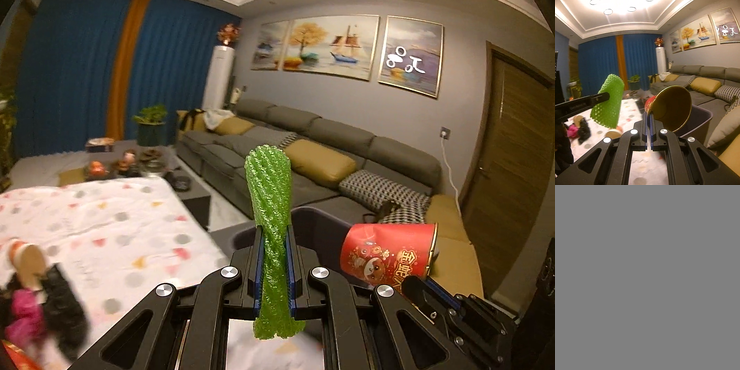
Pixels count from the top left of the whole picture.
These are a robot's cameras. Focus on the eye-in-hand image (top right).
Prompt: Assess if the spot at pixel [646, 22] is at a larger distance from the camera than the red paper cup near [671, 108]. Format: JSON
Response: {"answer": true}

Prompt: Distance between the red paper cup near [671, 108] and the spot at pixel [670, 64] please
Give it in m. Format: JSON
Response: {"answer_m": 3.35}

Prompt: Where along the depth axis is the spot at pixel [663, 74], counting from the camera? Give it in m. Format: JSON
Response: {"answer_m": 2.76}

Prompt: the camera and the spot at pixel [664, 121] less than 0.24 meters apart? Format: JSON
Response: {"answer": true}

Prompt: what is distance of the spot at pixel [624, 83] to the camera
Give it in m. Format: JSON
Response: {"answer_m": 3.28}

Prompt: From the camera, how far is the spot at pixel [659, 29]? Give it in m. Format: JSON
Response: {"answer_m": 2.70}

